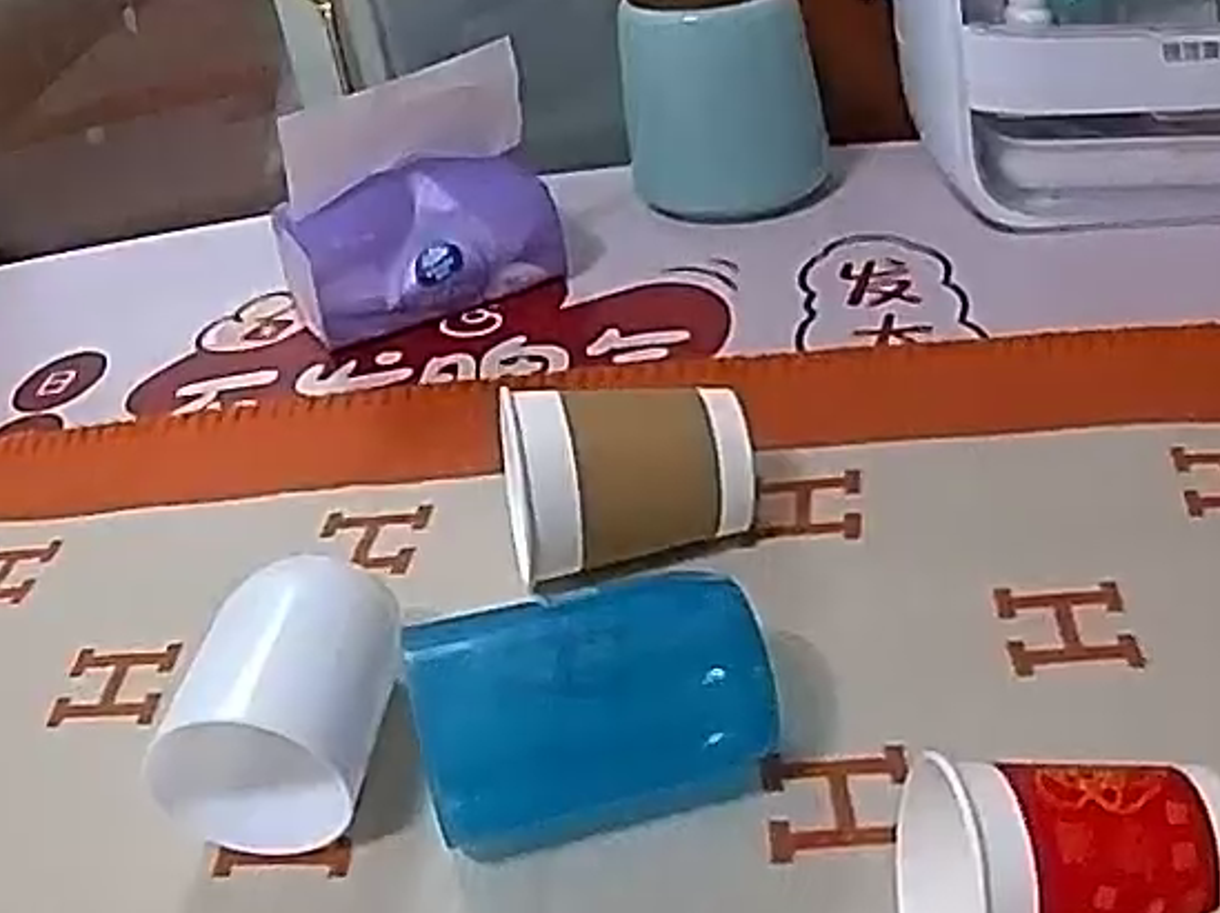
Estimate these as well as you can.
Hey, how wide's the plain white cup at 265,734, in cm? 6.1 centimetres
What's the overall length of the plain white cup at 265,734, in cm? 9.8 centimetres
Depth reading at the plain white cup at 265,734, in cm? 38.5 centimetres
